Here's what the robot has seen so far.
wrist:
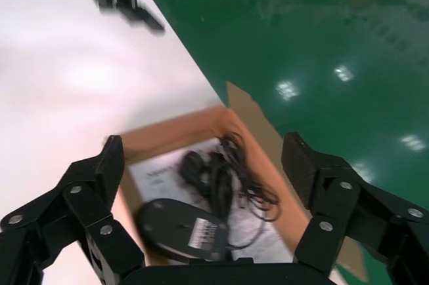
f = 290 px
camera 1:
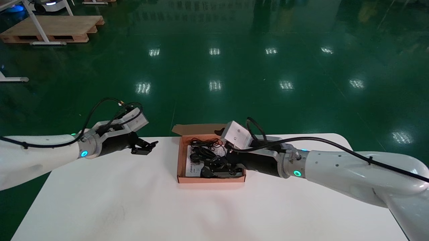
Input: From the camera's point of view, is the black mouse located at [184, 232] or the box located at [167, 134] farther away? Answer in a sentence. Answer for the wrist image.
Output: I think the box.
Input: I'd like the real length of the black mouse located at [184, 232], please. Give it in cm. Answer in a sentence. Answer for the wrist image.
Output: It's about 10.3 centimeters long.
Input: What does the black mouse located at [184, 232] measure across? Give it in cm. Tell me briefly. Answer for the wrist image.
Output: About 5.8 centimeters.
